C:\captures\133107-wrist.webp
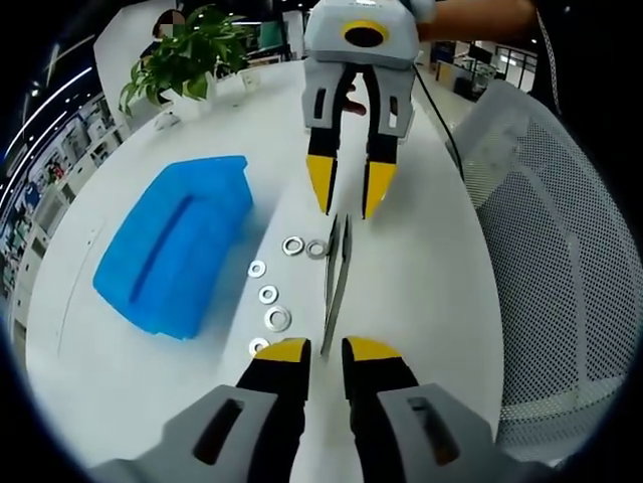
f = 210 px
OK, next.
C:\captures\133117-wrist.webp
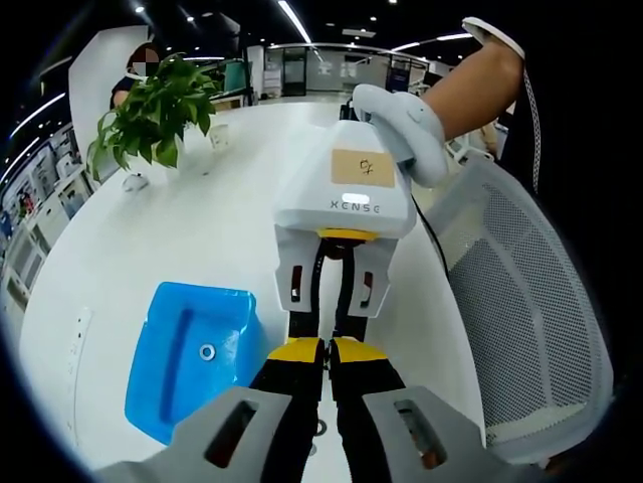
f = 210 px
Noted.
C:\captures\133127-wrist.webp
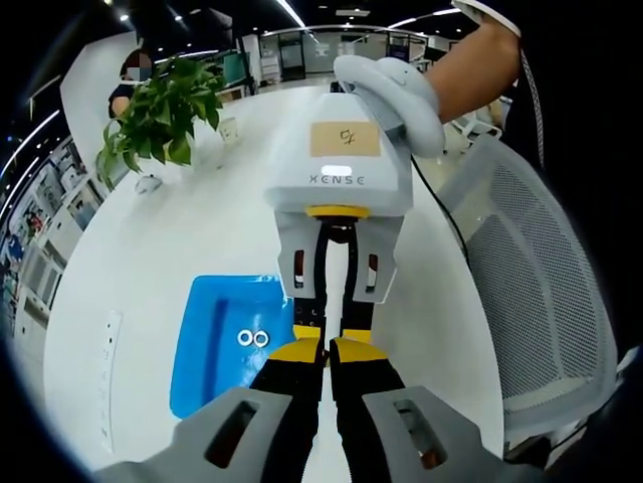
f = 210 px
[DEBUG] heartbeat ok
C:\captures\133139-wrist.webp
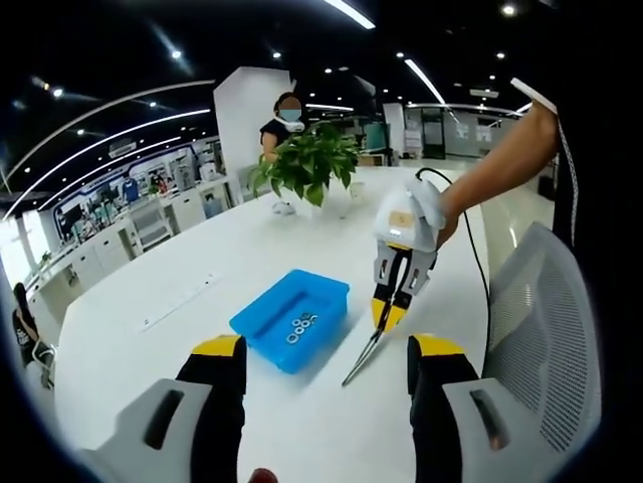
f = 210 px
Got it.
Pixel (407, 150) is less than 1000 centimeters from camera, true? yes
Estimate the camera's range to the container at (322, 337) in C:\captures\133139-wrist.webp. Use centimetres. The camera is 29.7 centimeters from the container at (322, 337) in C:\captures\133139-wrist.webp.
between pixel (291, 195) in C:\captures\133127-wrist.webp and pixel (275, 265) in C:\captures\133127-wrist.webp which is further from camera Pixel (275, 265) in C:\captures\133127-wrist.webp.
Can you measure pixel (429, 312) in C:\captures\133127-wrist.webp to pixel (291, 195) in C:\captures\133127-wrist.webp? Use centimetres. It comes to 22.7 centimeters.
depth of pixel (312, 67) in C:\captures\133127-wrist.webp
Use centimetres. Close to 444.6 centimeters.
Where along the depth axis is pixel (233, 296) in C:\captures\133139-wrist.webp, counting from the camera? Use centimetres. 42.4 centimeters, roughly.
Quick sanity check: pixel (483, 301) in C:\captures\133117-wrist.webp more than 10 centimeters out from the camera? yes
